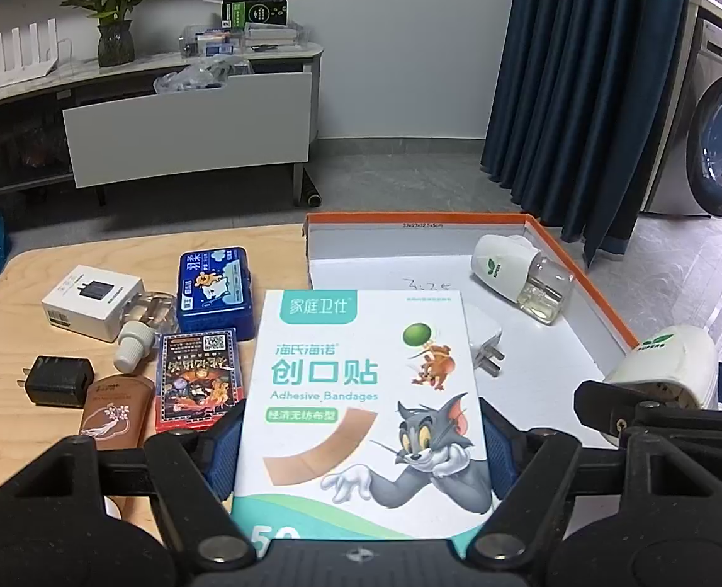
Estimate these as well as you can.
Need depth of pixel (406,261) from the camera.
Estimated at 0.44 m.

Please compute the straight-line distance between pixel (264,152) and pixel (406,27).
They're about 0.74 m apart.

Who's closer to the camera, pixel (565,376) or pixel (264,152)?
Pixel (565,376), it seems.

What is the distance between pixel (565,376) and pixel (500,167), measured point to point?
1.36 m

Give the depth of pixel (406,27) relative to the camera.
1.40 m or so.

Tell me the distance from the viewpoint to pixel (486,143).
Maybe 1.62 m.

